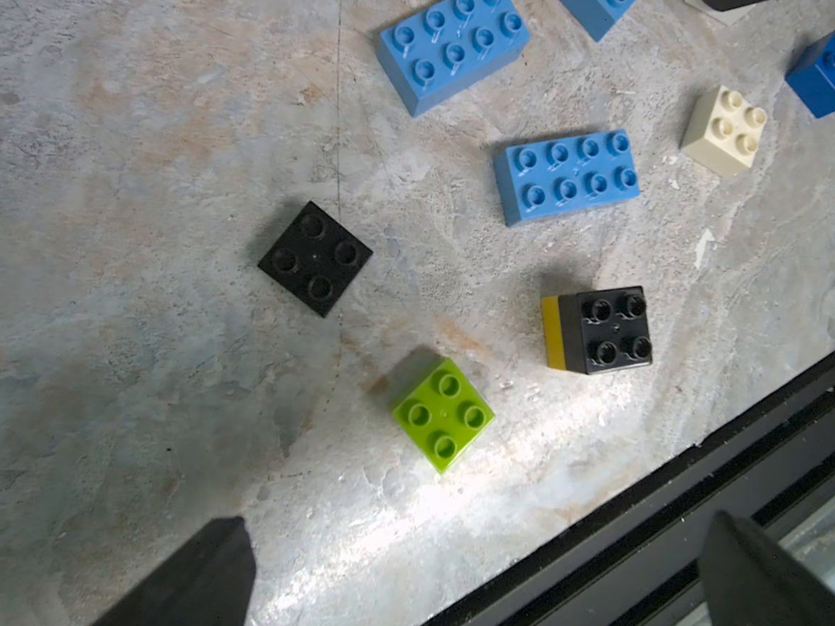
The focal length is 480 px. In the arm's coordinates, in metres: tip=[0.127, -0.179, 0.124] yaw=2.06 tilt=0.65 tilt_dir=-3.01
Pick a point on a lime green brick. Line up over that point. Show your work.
Lime green brick: at (443, 415)
Spot straight below the gripper: (410, 438)
Offset right in the image: about 0.013 m
Offset up in the image: about 0.008 m
Image right, in the arm's axes = (cos(yaw), sin(yaw)) = (cos(2.06), sin(2.06)) = (-0.470, 0.883)
Image up, in the arm's axes = (-sin(yaw), cos(yaw)) = (-0.883, -0.470)
Move = offset right * image right + offset up * image up = 0.013 * (-0.470, 0.883) + 0.008 * (-0.883, -0.470) = (-0.013, 0.008) m
Target = tip + move = (0.127, -0.179) + (-0.013, 0.008) = (0.114, -0.171) m
Distance to move = sqrt((-0.013)^2 + 0.008^2) = 0.015 m
Lined up to begin with (within 0.02 m)? 0.015 < 0.02, so yes
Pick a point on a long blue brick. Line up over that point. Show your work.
Long blue brick: at (452, 45)
Spot straight below the gripper: (410, 438)
Offset right in the image: about 0.016 m
Offset up in the image: about 0.155 m
Image right, in the arm's axes = (cos(yaw), sin(yaw)) = (cos(2.06), sin(2.06)) = (-0.470, 0.883)
Image up, in the arm's axes = (-sin(yaw), cos(yaw)) = (-0.883, -0.470)
Move = offset right * image right + offset up * image up = 0.016 * (-0.470, 0.883) + 0.155 * (-0.883, -0.470) = (-0.144, -0.059) m
Target = tip + move = (0.127, -0.179) + (-0.144, -0.059) = (-0.017, -0.238) m
Distance to move = sqrt((-0.144)^2 + (-0.059)^2) = 0.156 m
Lined up to begin with (within 0.02 m)? 0.156 >= 0.02, so no
